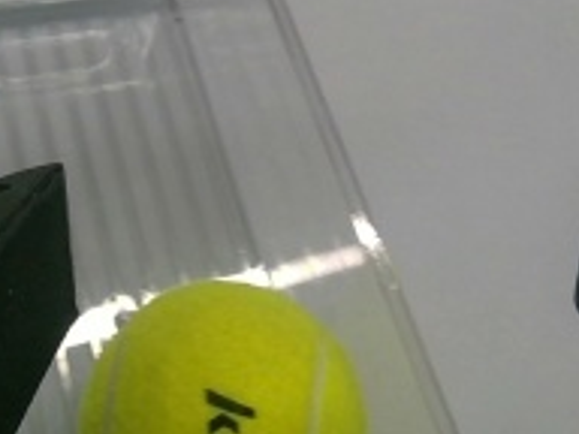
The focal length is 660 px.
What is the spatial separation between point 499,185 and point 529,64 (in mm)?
64

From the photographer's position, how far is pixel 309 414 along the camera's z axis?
13.4 cm

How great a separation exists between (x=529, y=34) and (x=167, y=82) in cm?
16.0

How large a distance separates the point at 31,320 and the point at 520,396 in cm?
17.9

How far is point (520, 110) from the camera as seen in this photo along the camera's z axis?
10.55 inches

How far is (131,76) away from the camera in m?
0.232

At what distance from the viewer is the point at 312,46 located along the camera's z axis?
0.839 ft

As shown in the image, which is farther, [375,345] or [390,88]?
[390,88]

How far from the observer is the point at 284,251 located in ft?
0.719

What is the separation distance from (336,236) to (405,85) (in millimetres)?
73

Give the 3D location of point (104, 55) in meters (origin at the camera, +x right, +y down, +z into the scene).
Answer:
(-0.068, -0.059, 0.233)

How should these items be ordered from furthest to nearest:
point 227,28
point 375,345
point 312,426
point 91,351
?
point 227,28 → point 375,345 → point 91,351 → point 312,426

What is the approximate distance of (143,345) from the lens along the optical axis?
13.8 cm

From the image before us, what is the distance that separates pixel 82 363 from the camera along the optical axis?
191 mm

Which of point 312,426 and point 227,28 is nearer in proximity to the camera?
point 312,426

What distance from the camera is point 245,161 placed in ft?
0.753

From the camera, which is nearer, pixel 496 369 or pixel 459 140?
pixel 496 369

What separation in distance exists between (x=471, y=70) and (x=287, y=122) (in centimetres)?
8.5

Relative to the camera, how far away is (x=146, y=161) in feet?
0.725

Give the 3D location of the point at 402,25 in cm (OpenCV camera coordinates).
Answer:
(4.7, -8.0, 27.1)

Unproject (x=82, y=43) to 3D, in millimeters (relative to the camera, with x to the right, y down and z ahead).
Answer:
(-76, -63, 232)

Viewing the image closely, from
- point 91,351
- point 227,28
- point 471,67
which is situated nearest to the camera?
point 91,351

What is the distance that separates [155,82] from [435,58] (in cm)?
11.5
